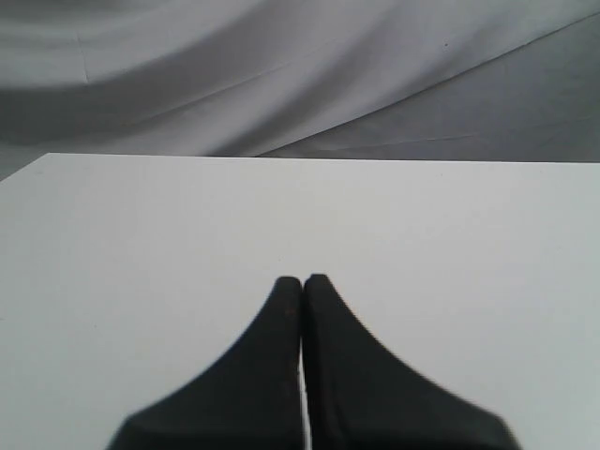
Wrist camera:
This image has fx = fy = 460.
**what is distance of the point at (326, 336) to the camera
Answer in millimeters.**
85 millimeters.

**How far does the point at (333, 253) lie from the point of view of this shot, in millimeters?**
485 millimeters.

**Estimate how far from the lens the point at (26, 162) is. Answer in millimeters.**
1234 millimeters.

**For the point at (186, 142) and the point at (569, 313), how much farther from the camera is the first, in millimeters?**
809 millimeters.

